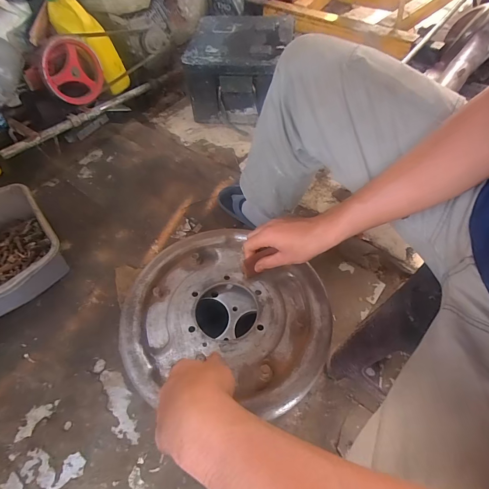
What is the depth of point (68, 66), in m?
0.936
